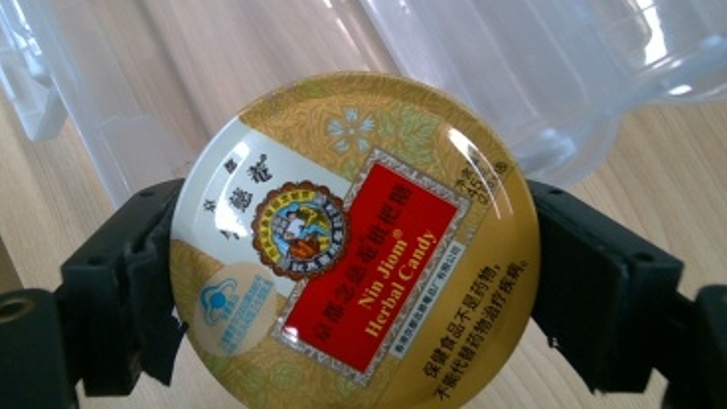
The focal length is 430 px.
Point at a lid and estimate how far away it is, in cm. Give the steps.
Location: (356, 259)
Opposite edges: (172, 240), (538, 240)
Size in pixels = 538 - 172 = 366 px
Real size ~ 6.4 cm
Depth = focal length * real size / size in pixels = 430 * 6.4 / 366 = 7.5 cm
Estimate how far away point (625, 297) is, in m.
0.062
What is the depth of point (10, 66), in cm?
19.5
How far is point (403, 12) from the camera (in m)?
0.276
